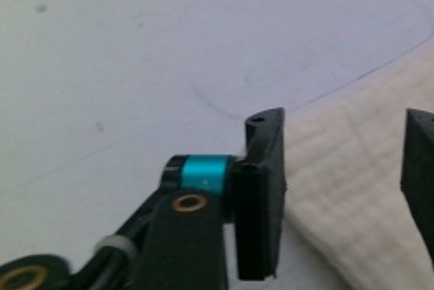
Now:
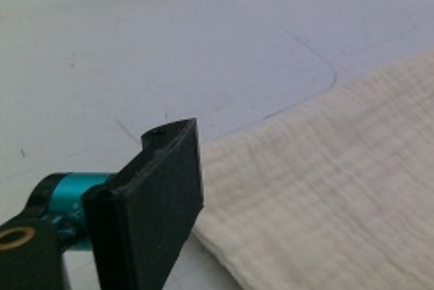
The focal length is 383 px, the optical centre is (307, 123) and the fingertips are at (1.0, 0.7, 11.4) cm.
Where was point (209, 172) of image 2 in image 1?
[307, 151]
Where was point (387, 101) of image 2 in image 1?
out of view
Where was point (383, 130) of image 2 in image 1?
out of view
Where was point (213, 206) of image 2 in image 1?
[314, 191]
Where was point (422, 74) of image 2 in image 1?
out of view
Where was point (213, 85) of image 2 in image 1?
[295, 41]
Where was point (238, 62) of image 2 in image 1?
[320, 13]
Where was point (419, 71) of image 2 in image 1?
out of view
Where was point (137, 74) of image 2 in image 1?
[209, 32]
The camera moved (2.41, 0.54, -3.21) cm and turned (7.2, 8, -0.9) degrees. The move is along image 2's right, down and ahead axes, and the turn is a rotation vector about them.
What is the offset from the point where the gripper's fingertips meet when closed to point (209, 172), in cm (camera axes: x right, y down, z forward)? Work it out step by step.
Match in image 1: (307, 151)
Lens distortion: small
Corrected for the turn = (307, 151) rotated by (-7.2, -8, 0.9) degrees = (252, 200)
Shift in x = 252 - 209 = 43 px
Pixels from centre = 252 - 307 = -55 px
Depth = (focal length × move right - pixels from centre × move ahead) / shift = (383 × 2.41 - (-55) × (-3.21)) / 43 = (923.03 - 176.55) / 43 = 746.48 / 43 = 17.4 cm
Right of the camera = (x - centre x) × depth / focal length = (209 - 307) × 17.4 / 383 = -4.5 cm
Down from the camera = (y - centre y) × depth / focal length = (172 - 123) × 17.4 / 383 = 2.2 cm
From the fingertips = (right, down, depth) - fingertips = (-4.5, 2.2, 17.4) - (1.0, 0.7, 11.4) = (-5.5, 1.5, 6.0) cm
Would closing now pinch that exact spot? no
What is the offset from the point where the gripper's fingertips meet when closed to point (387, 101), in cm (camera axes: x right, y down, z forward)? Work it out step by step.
Match in image 1: out of view, so can't triangulate
Estimated depth ≈ 23.6 cm
Right of the camera = (x - centre x) × depth / focal length = (387 - 307) × 23.6 / 383 = 4.9 cm
Down from the camera = (y - centre y) × depth / focal length = (101 - 123) × 23.6 / 383 = -1.4 cm
From the fingertips = (right, down, depth) - fingertips = (4.9, -1.4, 23.6) - (1.0, 0.7, 11.4) = (3.9, -2.1, 12.2) cm
Would closing now pinch that exact spot? no
